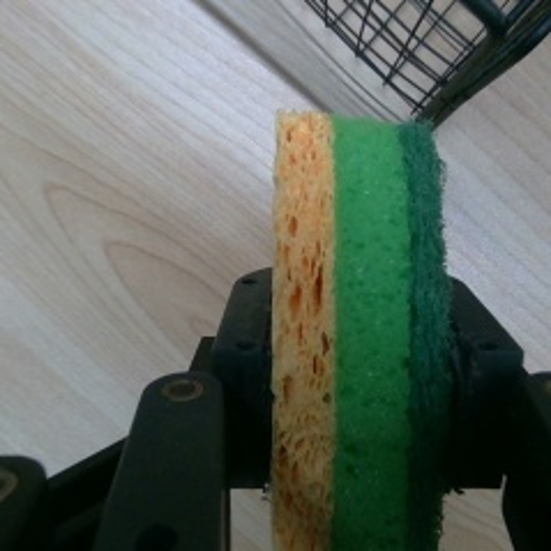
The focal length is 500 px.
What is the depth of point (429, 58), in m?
0.167
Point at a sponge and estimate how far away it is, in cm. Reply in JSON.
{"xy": [360, 379], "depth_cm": 7.2}
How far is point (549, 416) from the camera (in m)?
0.065
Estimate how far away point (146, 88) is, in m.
0.169
